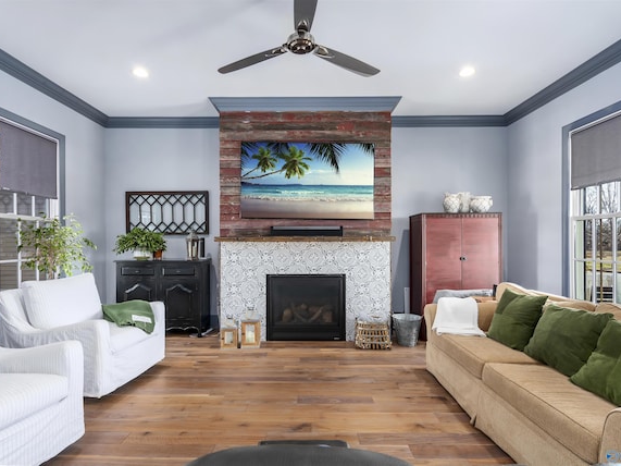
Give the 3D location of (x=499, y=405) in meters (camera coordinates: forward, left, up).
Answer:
(2.12, -1.06, -0.97)

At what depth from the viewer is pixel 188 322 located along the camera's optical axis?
4.48m

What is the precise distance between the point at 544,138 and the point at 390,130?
1.67 meters

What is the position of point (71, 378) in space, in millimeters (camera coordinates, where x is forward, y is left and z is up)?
(2075, 1349, -818)

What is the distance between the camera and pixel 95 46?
3.05 metres

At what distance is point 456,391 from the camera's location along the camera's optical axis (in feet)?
8.82

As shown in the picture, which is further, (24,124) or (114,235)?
(114,235)

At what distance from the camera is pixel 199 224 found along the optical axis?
4894mm

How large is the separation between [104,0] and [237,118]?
2013 mm

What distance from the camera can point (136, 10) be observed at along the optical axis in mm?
2588

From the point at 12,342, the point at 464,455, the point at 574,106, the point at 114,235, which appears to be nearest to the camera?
the point at 464,455

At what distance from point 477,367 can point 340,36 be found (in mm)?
2594

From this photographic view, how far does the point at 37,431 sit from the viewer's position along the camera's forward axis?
183 cm

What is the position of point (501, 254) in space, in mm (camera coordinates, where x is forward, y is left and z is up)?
(4367, -2206, -245)

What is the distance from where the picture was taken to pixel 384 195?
4.48m

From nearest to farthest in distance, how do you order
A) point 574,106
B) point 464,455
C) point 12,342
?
point 464,455, point 12,342, point 574,106

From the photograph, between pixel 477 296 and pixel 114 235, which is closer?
pixel 477 296

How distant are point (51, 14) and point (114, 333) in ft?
7.82

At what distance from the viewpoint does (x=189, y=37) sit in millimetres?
2948

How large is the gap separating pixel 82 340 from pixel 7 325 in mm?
537

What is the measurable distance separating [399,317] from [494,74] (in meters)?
2.69

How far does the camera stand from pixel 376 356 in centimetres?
378

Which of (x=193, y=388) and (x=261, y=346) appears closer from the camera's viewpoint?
(x=193, y=388)
